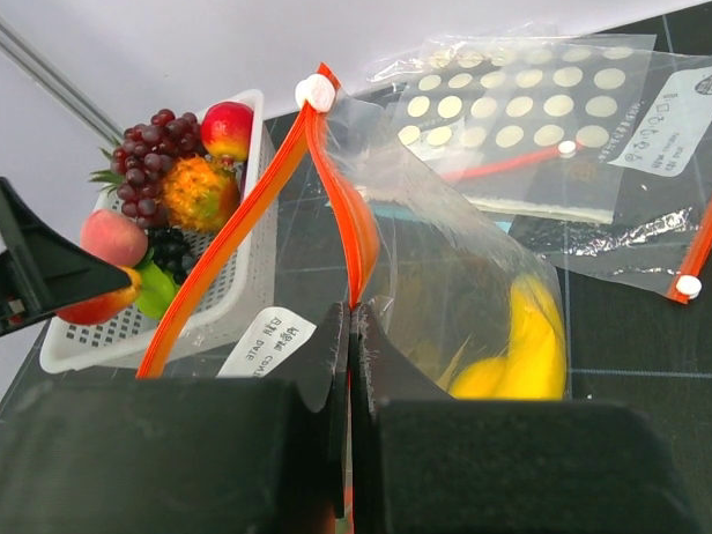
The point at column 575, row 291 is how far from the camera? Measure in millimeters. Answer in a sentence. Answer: In this image, the depth of the point at column 575, row 291 is roughly 368 mm.
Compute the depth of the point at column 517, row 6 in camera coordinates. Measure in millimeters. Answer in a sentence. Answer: The point at column 517, row 6 is at a depth of 535 mm.
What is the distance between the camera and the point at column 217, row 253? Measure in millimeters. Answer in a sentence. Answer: From where the picture was taken, the point at column 217, row 253 is about 209 mm away.
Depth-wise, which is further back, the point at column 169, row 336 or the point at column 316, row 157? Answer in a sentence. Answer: Given the point at column 169, row 336 and the point at column 316, row 157, the farther one from the lens is the point at column 169, row 336.
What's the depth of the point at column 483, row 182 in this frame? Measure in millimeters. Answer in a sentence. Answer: As far as I can tell, the point at column 483, row 182 is 462 mm from the camera.
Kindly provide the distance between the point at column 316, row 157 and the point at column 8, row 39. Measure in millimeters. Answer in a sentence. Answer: The straight-line distance between the point at column 316, row 157 and the point at column 8, row 39 is 833 mm.
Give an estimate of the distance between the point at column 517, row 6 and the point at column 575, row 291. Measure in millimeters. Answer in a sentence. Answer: The segment joining the point at column 517, row 6 and the point at column 575, row 291 has a length of 373 mm.
